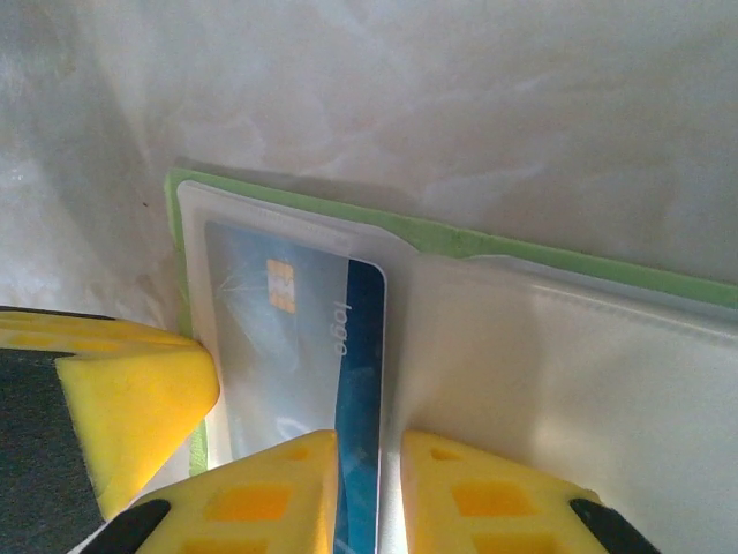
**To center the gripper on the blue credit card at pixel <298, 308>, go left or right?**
left

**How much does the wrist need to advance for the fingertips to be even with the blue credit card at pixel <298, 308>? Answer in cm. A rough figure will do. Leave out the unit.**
2

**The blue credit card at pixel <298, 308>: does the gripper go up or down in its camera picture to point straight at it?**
up

